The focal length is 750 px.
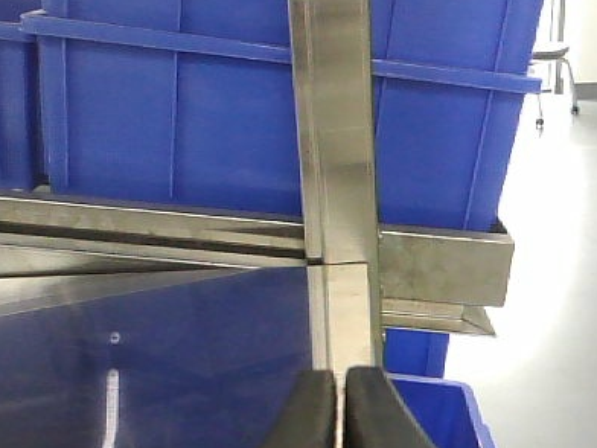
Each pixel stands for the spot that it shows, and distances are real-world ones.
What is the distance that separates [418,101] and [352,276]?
19.2cm

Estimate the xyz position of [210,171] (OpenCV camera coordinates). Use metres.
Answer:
(-0.085, -0.051, 0.740)

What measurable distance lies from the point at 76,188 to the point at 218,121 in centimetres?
15.6

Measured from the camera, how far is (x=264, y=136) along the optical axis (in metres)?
0.724

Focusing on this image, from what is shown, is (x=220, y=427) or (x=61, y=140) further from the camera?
(x=61, y=140)

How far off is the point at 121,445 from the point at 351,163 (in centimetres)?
31.0

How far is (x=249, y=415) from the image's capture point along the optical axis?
45.2cm

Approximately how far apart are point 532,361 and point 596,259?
82.5 cm

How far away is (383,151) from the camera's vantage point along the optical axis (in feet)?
2.419

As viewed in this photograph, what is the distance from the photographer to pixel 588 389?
1965 mm

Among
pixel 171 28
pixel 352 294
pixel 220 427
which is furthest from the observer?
pixel 171 28

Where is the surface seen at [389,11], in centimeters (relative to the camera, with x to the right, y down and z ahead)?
(8.2, -19.2, 68.3)

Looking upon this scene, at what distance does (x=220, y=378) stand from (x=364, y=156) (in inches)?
9.40

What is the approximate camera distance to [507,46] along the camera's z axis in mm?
704

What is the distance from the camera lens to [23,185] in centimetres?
79.5

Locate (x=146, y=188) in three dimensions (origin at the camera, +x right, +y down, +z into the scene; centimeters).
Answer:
(-14.8, -3.5, 75.0)

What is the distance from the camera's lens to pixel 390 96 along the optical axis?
2.350ft

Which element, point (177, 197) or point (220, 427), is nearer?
point (220, 427)

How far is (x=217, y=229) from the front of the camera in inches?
27.87

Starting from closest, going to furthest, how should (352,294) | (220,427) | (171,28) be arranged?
(220,427) → (352,294) → (171,28)

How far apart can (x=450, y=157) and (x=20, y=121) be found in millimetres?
427

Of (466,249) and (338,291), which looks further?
(466,249)

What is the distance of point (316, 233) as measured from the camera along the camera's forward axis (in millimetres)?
669
